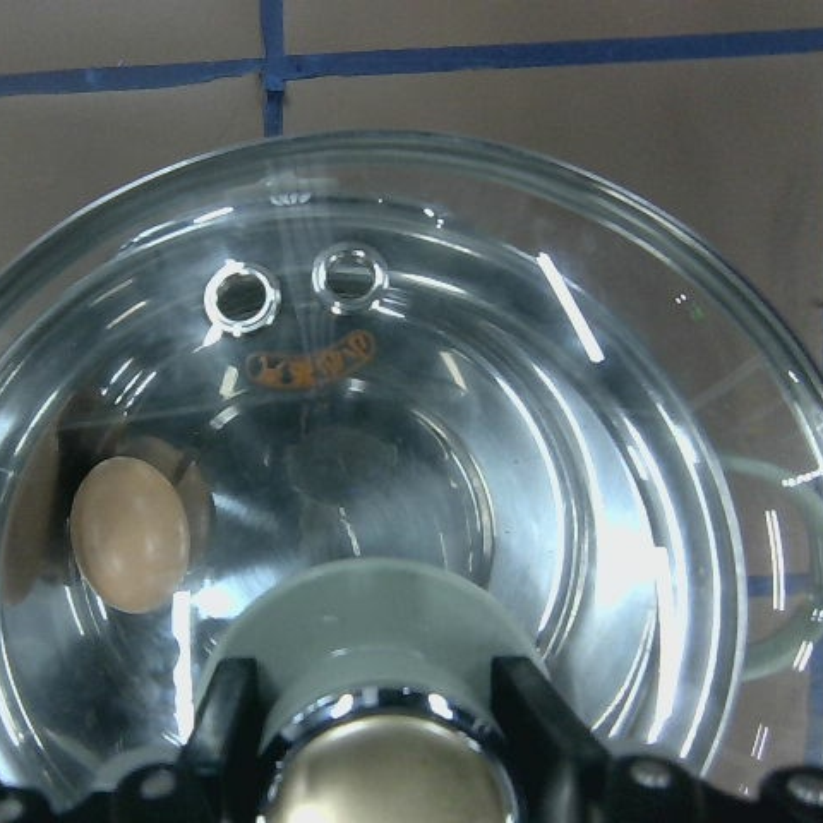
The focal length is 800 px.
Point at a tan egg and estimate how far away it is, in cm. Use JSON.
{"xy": [129, 523], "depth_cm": 26.1}
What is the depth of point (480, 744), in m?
0.13
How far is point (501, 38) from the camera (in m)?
0.34
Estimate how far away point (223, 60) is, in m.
0.34
